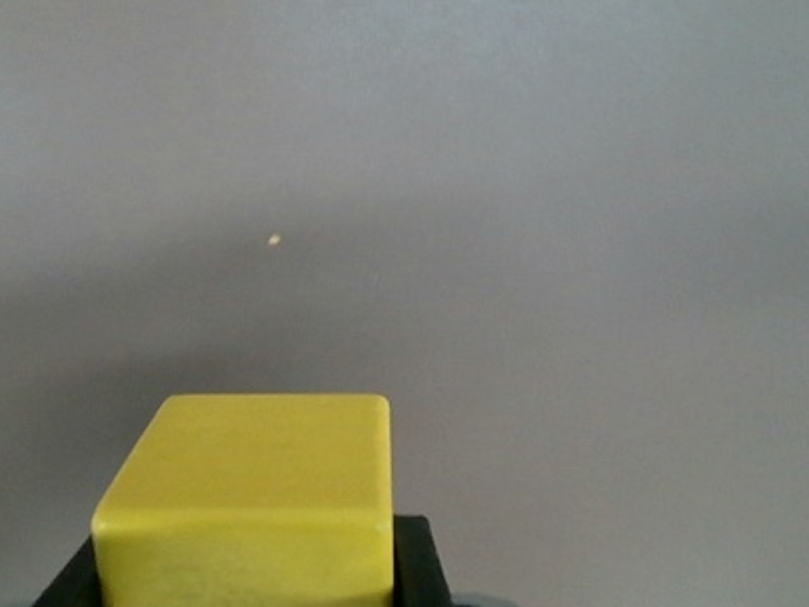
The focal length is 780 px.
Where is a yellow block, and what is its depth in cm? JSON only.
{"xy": [240, 528], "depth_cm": 12.6}
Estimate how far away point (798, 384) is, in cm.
39.6
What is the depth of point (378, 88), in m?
0.380
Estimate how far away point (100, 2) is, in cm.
38.1
